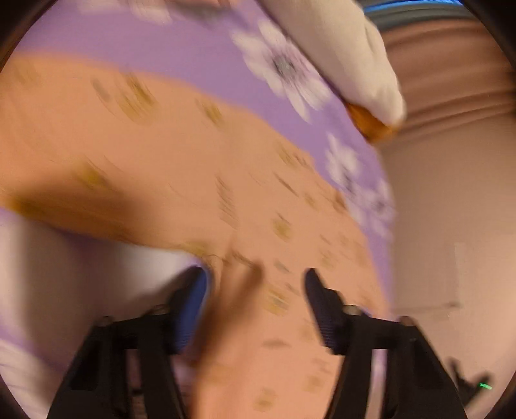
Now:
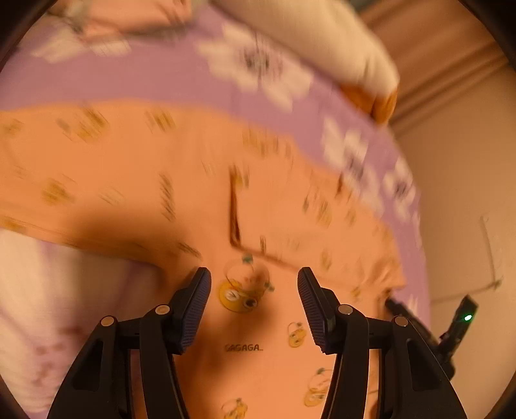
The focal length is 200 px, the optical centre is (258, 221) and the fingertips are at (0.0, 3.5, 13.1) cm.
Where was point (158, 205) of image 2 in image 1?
[217, 209]
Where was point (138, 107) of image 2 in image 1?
[189, 93]
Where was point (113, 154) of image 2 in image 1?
[164, 139]
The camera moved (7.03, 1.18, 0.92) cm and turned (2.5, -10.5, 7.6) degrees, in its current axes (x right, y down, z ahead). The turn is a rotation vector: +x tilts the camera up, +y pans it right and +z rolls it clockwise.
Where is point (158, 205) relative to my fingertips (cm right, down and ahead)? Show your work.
Same point in image 1: (217, 209)
Lens distortion: too large to triangulate
Estimated depth: about 13.7 cm
Right of the camera: about -7.6 cm
Down from the camera: about -1.3 cm
From the fingertips = (right, down, depth) - fingertips = (-7.6, -1.3, 13.7) - (0.0, 3.5, 13.1) = (-7.6, -4.8, 0.6) cm
Would the fingertips close on that exact spot? no
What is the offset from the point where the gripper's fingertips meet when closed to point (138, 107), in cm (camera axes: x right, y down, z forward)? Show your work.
Same point in image 1: (189, 93)
Lens distortion: too large to triangulate
Estimated depth: about 15.2 cm
Right of the camera: about -12.3 cm
Down from the camera: about -11.7 cm
From the fingertips = (right, down, depth) - fingertips = (-12.3, -11.7, 15.2) - (0.0, 3.5, 13.1) = (-12.3, -15.2, 2.1) cm
Would the fingertips close on that exact spot? no
